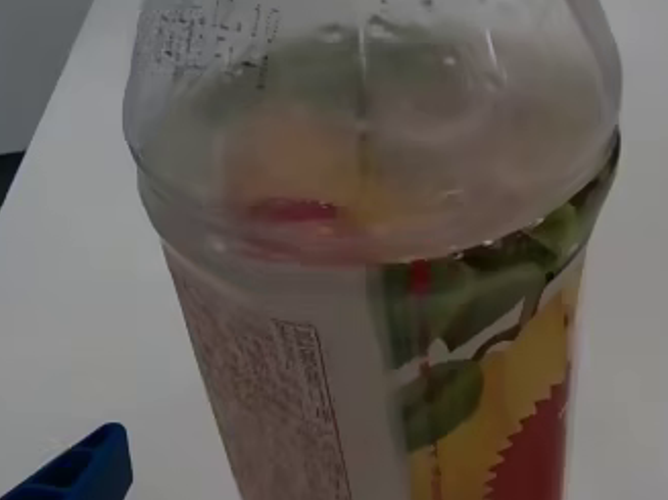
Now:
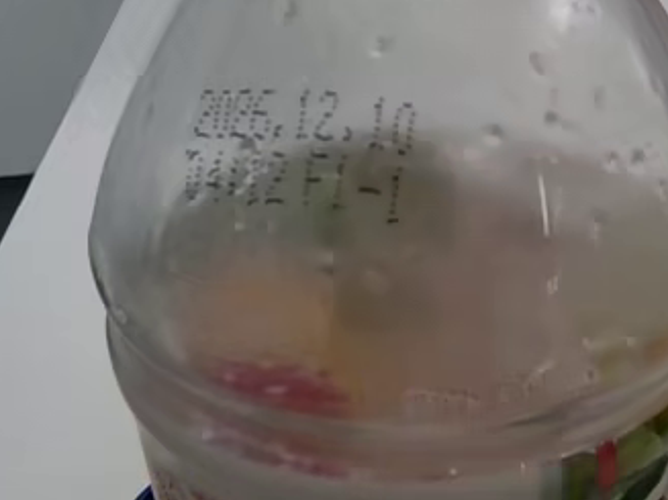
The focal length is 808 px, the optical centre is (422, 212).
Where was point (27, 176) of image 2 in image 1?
[22, 155]
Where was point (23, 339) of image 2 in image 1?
[34, 274]
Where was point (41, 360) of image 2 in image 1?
[52, 291]
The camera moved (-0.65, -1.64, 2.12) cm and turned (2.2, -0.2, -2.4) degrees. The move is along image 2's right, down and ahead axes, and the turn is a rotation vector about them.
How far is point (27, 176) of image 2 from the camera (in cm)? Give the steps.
Match in image 1: (22, 155)
Lens distortion: small
With the camera's turn undone = (22, 155) rotated by (-2.2, 0.2, 2.4) degrees = (29, 170)
Parallax in y = 170 − 176 = -6 px, too small to triangulate
Depth by eye ≈ 166.8 cm
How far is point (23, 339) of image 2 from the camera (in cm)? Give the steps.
Match in image 1: (34, 274)
Lens distortion: small
With the camera's turn undone = (34, 274) rotated by (-2.2, 0.2, 2.4) degrees = (33, 289)
Parallax in y = 289 − 339 = -50 px
Pixels from centre = 289 − 212 = 77 px
Depth = (focal length × move down − pixels from centre × move ahead) ÷ parallax = (808 × (-1.64) − 77 × 2.12) ÷ (-50) = (-1325.12 − 163.24) ÷ (-50) = -1488.36 ÷ (-50) = 29.8 cm
